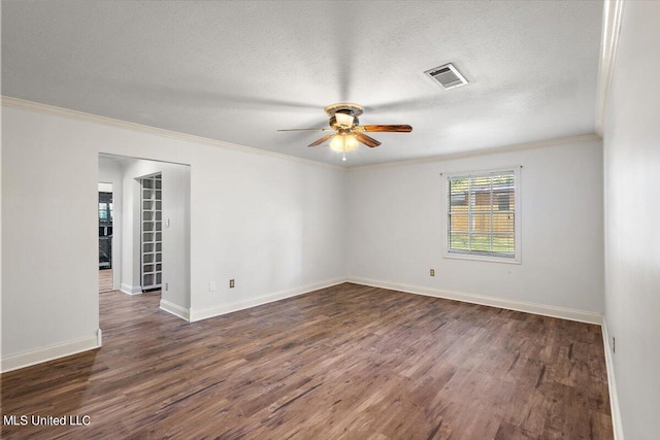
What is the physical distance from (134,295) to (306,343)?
398 cm

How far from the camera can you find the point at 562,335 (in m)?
3.62

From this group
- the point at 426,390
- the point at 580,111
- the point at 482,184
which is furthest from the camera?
the point at 482,184

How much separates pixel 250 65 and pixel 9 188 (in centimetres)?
257

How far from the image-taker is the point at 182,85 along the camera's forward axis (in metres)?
2.56

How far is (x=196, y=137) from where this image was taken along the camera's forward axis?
13.6ft

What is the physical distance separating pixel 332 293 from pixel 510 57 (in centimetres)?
449

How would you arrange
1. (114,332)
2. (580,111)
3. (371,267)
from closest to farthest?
(580,111)
(114,332)
(371,267)

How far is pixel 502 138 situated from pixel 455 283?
2.39 m

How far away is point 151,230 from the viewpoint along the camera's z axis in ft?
20.0

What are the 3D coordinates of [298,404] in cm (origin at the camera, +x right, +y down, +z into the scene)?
(-23, 135, 230)

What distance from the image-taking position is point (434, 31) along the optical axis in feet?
5.98

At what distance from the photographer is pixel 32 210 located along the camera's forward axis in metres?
2.97

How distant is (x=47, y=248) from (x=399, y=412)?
3.52m

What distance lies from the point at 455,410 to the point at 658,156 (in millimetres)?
2024

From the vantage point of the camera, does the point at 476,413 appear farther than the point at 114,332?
No

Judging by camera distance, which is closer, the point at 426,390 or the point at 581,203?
the point at 426,390

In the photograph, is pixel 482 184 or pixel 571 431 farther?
pixel 482 184

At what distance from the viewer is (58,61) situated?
218cm

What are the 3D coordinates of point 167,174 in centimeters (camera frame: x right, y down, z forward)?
(-249, -70, 482)

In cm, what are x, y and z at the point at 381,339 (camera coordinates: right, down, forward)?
(57, 134, 352)

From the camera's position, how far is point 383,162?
19.5 feet

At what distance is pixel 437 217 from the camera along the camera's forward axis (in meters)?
5.43
